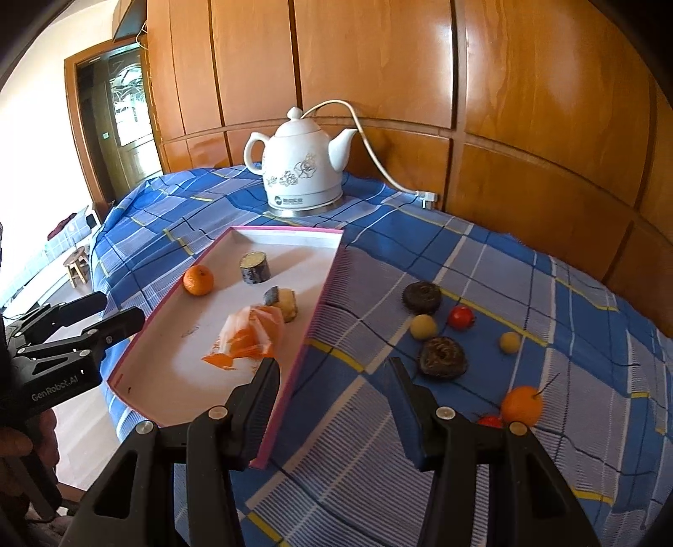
- What's the camera depth reading for the white flowered electric kettle @ (301, 168)? Tell me briefly.
- Maybe 39.3 cm.
- Can you measure the white flowered electric kettle @ (301, 168) to the orange @ (522, 406)? Tell me briefly.
- Looks like 43.6 cm.
- i need the depth for the dark cut cylinder @ (255, 266)
Tell me briefly.
- The depth is 30.2 cm.
- How far away from the viewer does the orange @ (522, 406) sit? Tell me briefly.
- Its depth is about 15.8 cm.
- The spot at pixel (398, 135) and the spot at pixel (171, 283): which one is nearer to the camera? Tell me briefly.
- I'd say the spot at pixel (171, 283).
- Is it the spot at pixel (458, 431) or the spot at pixel (291, 158) that's farther from the camera? Tell me briefly.
- The spot at pixel (291, 158) sits farther back.
- Need to know the nearer one: the spot at pixel (393, 319) or the spot at pixel (494, 205). Tell me briefly.
- Pretty sure it's the spot at pixel (393, 319).
- The dark cut cylinder @ (255, 266) to the spot at pixel (398, 135), how far? Tell me briefly.
- Estimated: 38.7 cm.
